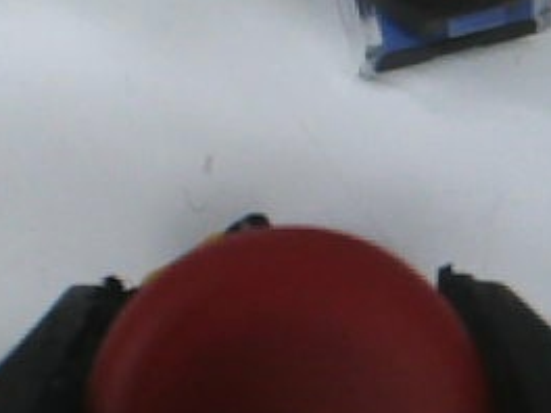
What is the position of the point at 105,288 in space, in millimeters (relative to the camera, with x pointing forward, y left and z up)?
(123, 20, -10)

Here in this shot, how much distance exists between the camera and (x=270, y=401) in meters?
0.096

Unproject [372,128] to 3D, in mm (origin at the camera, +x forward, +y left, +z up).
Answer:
(171, -16, 13)

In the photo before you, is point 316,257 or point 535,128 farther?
point 535,128

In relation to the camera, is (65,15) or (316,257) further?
(65,15)

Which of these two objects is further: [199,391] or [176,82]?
[176,82]

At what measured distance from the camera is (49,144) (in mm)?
171

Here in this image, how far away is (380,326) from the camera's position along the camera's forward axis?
9.9 centimetres

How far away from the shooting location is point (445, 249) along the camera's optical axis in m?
0.169

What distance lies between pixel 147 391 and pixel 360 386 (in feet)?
0.065

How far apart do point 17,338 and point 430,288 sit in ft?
0.289

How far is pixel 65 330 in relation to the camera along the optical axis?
109 millimetres

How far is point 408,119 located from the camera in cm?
17.1

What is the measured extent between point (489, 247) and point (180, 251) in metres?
0.051

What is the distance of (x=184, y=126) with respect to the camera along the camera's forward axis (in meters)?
0.171

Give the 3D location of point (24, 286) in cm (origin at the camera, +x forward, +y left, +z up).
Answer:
(17.0, 4.1, -1.3)

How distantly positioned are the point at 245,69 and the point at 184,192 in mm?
23

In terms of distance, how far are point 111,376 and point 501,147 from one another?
0.092m

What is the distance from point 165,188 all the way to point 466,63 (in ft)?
0.180

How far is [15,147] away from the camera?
171mm

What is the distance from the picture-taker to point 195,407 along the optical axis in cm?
9.6
